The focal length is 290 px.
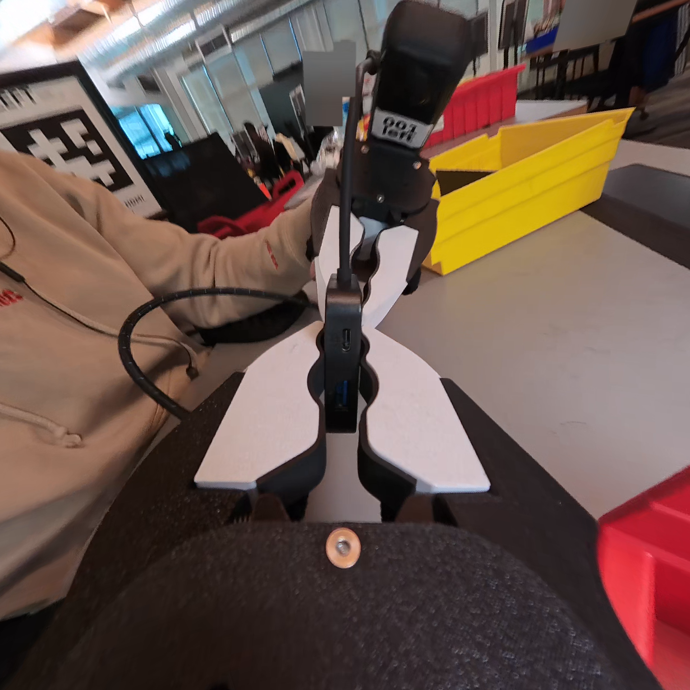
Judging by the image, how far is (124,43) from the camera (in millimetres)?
4135

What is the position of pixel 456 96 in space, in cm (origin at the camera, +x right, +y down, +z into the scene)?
(29.3, -65.6, 76.3)

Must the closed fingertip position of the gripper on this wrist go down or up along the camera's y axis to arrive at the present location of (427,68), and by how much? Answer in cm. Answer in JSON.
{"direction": "up", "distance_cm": 13.0}

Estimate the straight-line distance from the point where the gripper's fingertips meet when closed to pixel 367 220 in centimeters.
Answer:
12.0

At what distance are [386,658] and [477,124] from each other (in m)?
1.065

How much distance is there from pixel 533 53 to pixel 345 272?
4.241 meters

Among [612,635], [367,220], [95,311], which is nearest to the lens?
[612,635]

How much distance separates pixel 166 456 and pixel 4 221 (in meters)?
0.403

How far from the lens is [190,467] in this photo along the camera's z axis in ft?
0.215

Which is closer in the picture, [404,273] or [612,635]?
[612,635]

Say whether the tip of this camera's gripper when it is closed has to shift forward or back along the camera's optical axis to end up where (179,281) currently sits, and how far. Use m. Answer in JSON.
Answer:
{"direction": "forward", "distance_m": 0.268}

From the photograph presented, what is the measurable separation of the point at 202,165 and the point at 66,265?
103.6 centimetres

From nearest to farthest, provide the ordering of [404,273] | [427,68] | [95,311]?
[427,68] < [404,273] < [95,311]

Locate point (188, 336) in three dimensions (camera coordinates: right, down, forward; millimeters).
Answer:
(-265, -15, 490)

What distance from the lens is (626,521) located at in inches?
4.20

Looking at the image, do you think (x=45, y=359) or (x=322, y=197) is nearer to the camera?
(x=322, y=197)

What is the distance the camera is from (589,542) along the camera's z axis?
0.147 m

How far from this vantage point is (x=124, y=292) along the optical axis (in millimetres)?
362

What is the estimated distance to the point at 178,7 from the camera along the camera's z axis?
390.1cm

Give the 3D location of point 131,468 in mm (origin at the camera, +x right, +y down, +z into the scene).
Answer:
(-226, 130, 307)

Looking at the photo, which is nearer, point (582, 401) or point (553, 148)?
point (582, 401)

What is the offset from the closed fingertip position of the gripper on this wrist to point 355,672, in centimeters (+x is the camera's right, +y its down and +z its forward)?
(0.2, 5.0, -10.7)

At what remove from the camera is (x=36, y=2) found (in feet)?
8.978

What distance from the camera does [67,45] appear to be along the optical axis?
12.946ft

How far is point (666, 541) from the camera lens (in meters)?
0.101

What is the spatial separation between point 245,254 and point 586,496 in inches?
16.21

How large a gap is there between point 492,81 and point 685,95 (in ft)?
13.237
